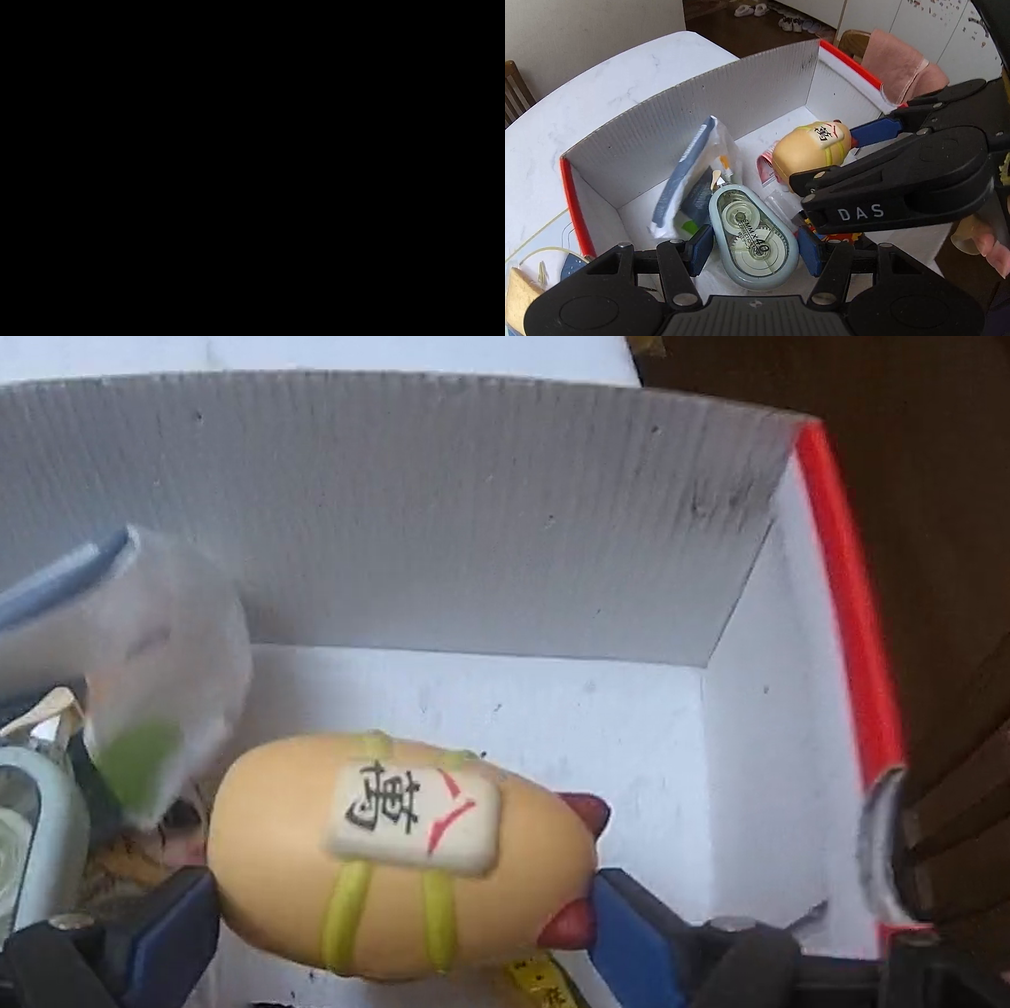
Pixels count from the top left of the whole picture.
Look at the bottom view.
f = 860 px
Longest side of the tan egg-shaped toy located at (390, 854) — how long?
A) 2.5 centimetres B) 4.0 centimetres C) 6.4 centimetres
C
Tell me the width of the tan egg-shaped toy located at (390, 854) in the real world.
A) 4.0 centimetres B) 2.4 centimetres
A
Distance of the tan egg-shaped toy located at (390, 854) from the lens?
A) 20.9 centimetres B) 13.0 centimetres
B
